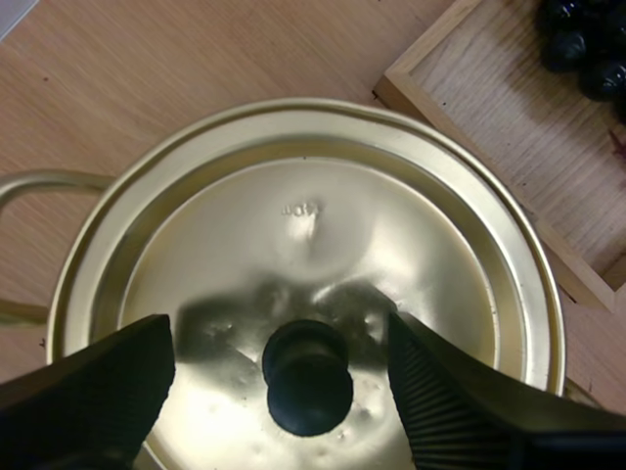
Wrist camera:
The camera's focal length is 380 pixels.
What depth would a depth sensor at the camera report for the black knob near 308,376?
a: 0.5 inches b: 3.8 inches c: 1.0 inches d: 1.9 inches
b

What depth would a depth sensor at the camera report for the spot at 366,298?
a: 5.0 inches b: 10.1 inches c: 2.5 inches
a

What depth would a depth sensor at the camera report for the spot at 216,259?
a: 44.8 inches b: 21.6 inches c: 5.0 inches d: 10.4 inches
c

